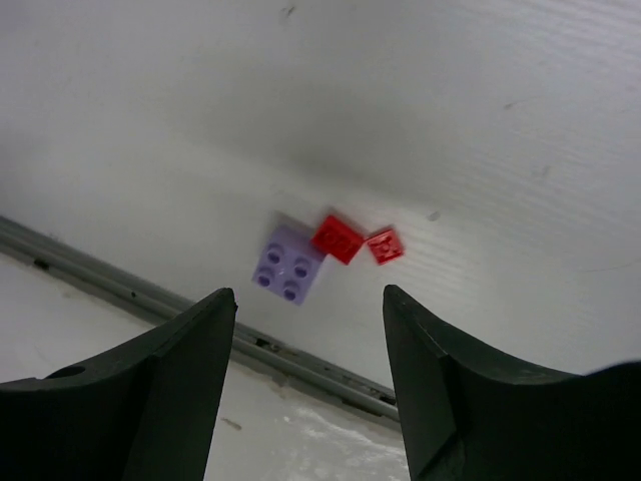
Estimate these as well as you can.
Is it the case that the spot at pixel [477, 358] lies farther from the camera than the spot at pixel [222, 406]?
No.
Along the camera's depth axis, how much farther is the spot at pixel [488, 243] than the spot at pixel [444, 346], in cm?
11.3 cm.
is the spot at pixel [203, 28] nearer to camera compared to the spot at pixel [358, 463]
Yes.
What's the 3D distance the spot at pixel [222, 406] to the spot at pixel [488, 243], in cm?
22.0 cm.
